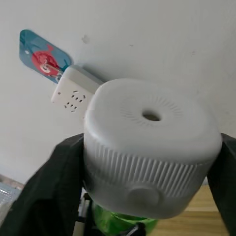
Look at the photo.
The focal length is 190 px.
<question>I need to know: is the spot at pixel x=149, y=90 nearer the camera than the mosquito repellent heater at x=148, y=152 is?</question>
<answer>No.</answer>
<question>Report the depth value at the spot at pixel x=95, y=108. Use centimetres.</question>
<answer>The camera is 8.0 centimetres from the spot at pixel x=95, y=108.</answer>
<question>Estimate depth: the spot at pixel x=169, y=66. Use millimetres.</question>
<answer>Somewhere near 242 millimetres.</answer>
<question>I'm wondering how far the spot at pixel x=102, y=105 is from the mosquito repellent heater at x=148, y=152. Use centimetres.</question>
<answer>I'd say 2.8 centimetres.</answer>
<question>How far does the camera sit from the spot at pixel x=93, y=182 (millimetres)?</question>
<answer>Around 80 millimetres.</answer>
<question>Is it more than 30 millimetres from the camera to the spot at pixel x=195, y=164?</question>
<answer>Yes.</answer>
